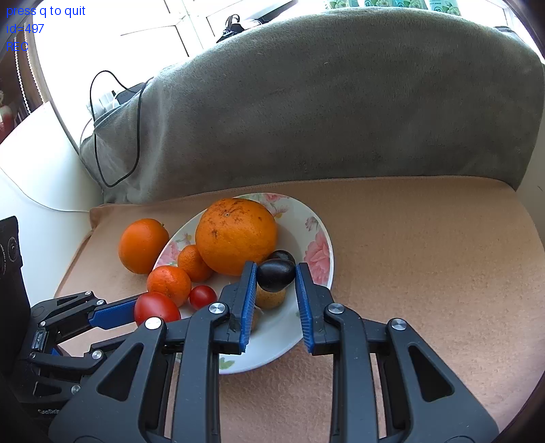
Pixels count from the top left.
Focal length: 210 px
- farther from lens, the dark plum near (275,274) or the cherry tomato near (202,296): the cherry tomato
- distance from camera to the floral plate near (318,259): 152 mm
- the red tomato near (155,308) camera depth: 106 mm
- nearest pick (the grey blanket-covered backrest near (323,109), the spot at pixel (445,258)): the spot at pixel (445,258)
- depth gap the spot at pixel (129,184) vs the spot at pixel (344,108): 184 mm
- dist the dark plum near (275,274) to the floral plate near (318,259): 50 mm
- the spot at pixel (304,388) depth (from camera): 105 mm
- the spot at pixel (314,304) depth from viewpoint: 81 mm
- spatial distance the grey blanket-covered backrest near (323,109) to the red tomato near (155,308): 202 mm
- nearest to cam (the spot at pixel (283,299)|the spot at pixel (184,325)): the spot at pixel (184,325)
